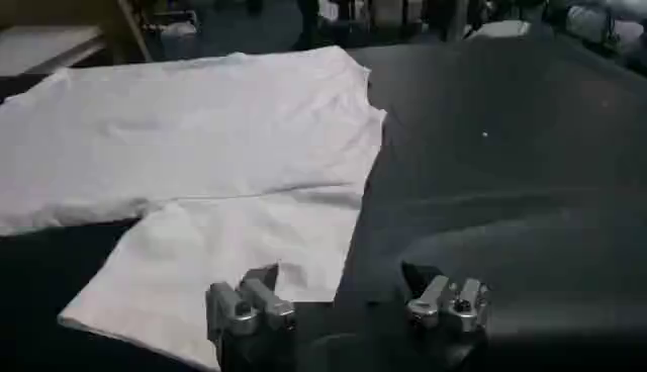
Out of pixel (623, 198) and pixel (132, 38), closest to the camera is pixel (623, 198).
